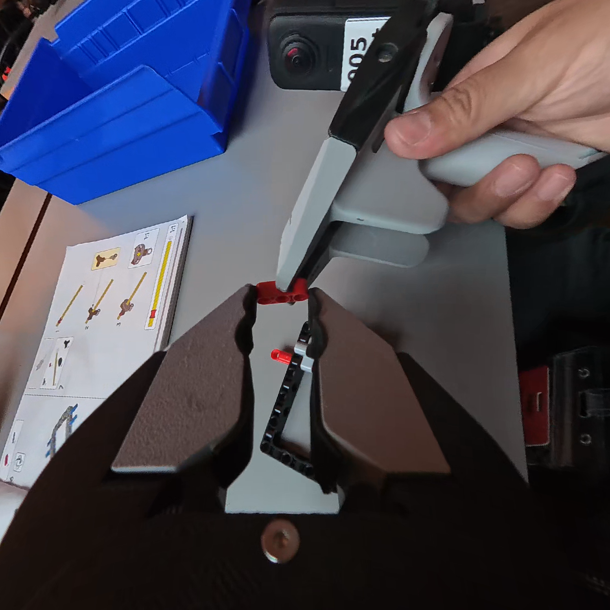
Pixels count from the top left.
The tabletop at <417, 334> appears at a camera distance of 7.5 inches.
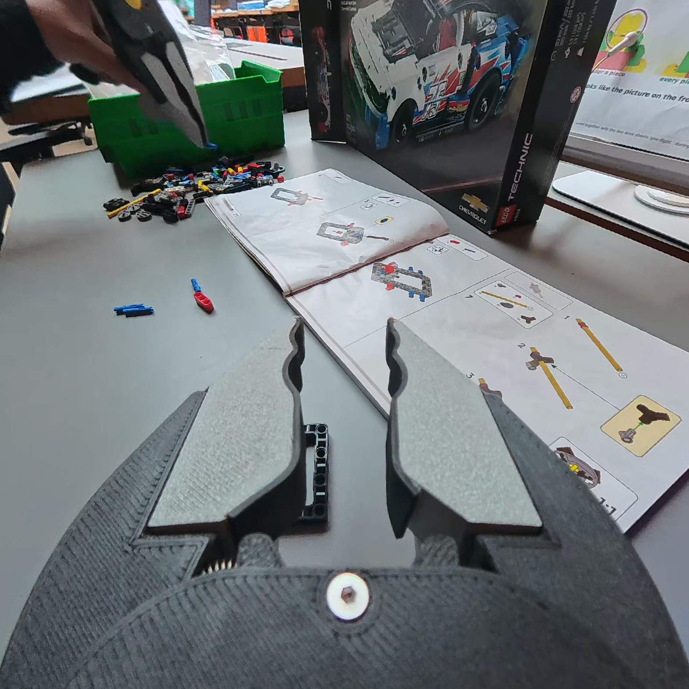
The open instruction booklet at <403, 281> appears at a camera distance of 12.4 inches.
